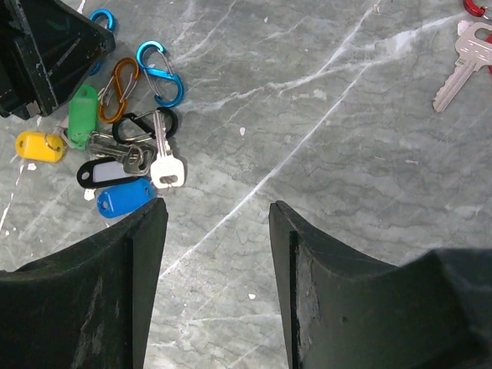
Query: The blue tag @ (x=126, y=199), left of the hand or right of it? Answer in JSON.
Result: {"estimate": "left"}
Query: Which one is the hand closer to, the yellow tag @ (x=39, y=145) or the green tag @ (x=83, y=113)? Answer in JSON.
Result: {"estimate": "green tag"}
Query: how far is the black-framed white tag @ (x=106, y=172) off the gripper centerline, left or right (metres)? Answer in JSON. Positive means right.
Result: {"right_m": -0.085}
Query: How deep is the loose silver key relative to the fingertips, in the gripper's pointing direction (metres)? Answer in JSON.
Result: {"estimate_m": 0.073}
Query: Which side of the fingers is the loose silver key on, and how far over (metres)? Answer in JSON. Count right as positive.
Result: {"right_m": 0.130}
Query: How far ahead of the fingertips is the black-framed white tag @ (x=106, y=172), measured along the gripper's pointing direction (metres)? Answer in JSON.
Result: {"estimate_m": 0.063}
